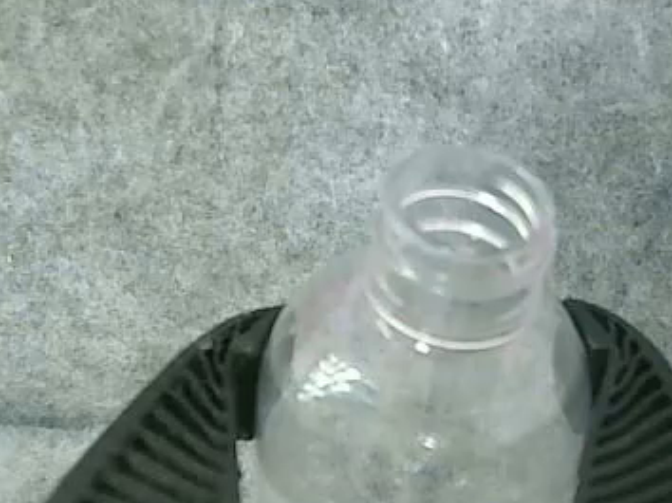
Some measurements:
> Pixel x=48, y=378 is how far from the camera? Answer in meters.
Roughly 0.202 meters.
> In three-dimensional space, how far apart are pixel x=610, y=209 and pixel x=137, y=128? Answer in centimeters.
Roughly 10.8 centimeters.
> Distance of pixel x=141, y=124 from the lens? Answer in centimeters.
Roughly 19.9 centimeters.
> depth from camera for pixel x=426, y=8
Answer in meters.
Roughly 0.190 meters.
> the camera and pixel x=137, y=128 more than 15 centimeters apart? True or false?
True.
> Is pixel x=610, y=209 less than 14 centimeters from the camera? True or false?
False.
